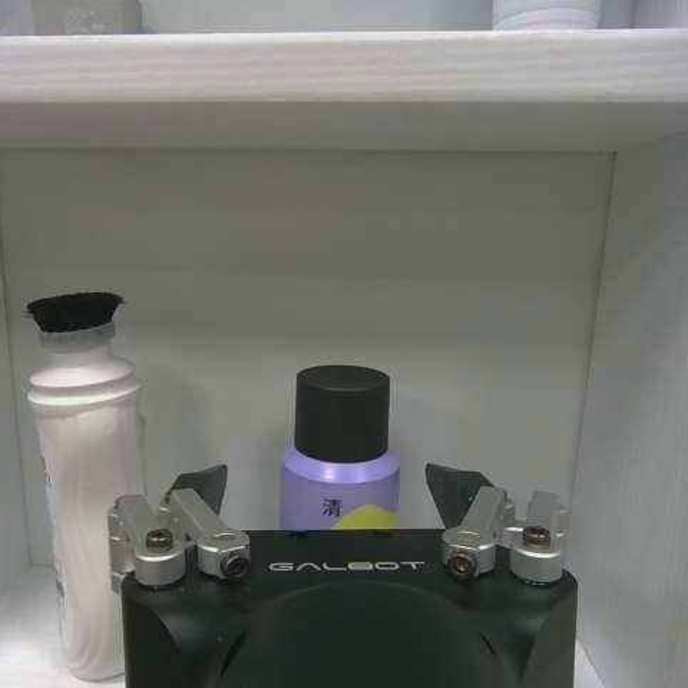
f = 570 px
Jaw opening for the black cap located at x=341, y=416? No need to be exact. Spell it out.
Three centimetres
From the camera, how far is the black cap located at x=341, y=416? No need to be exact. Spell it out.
Nineteen centimetres
